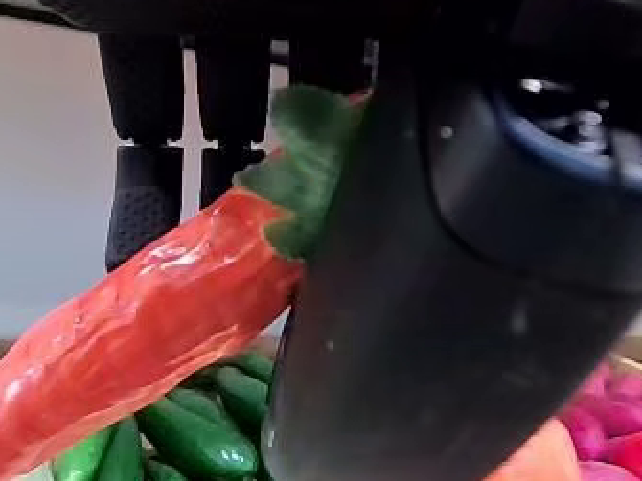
(1) Estimate how far from the lens the spot at pixel [336, 211] is. In centimetres, please.
Solution: ~6.8 centimetres
(2) Checking: how far is the spot at pixel [144, 200] from my camera right now, in centimetres?
Solution: ~13.5 centimetres
(3) Between the spot at pixel [336, 211] and the spot at pixel [514, 474], what's the distance, in centimetres?
Solution: ~7.7 centimetres
(4) How far does the spot at pixel [321, 464] lie from the point of view of this shot, in centimetres?
Solution: ~8.1 centimetres
(5) which is nearer, the spot at pixel [213, 326] or the spot at pixel [514, 474]
Solution: The spot at pixel [213, 326]
(6) which of the spot at pixel [317, 131] and the spot at pixel [606, 382] does the camera see from farther away
Solution: The spot at pixel [606, 382]
